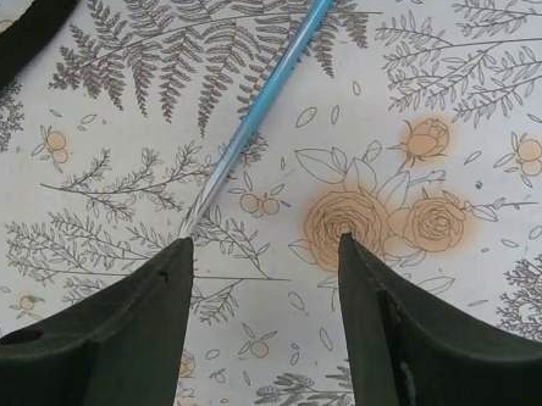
From the viewpoint of this photo, the spot at (230, 34) is 220 millimetres away.
How much farther the spot at (88, 251) is than the spot at (359, 34) from the camera: 42 millimetres.
From where the picture was taken, the spot at (453, 17) is about 204 millimetres away.
Going straight from the spot at (182, 287) to the spot at (448, 404) covers 84 millimetres.
The depth of the spot at (182, 287) is 130 millimetres.
Depth-wise, of the spot at (448, 404) and the spot at (480, 223), the nearer is the spot at (448, 404).
Straight-line distance, the spot at (453, 17) to the spot at (359, 34): 40 millimetres.
